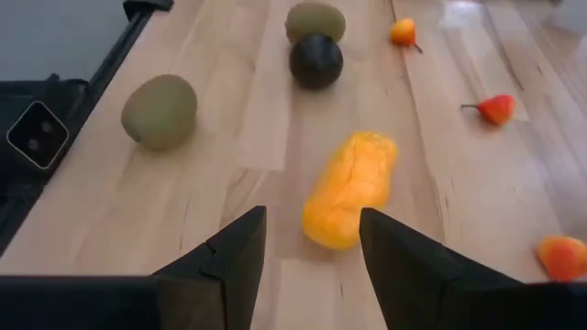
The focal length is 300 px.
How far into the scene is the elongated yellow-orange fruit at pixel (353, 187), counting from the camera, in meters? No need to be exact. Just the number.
0.21
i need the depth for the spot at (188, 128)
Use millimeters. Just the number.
276
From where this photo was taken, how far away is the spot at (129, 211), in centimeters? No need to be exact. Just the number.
24
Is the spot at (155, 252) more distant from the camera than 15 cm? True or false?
True.
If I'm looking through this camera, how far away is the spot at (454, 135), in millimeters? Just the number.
313
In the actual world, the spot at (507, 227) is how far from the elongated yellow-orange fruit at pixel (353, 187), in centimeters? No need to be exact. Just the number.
16
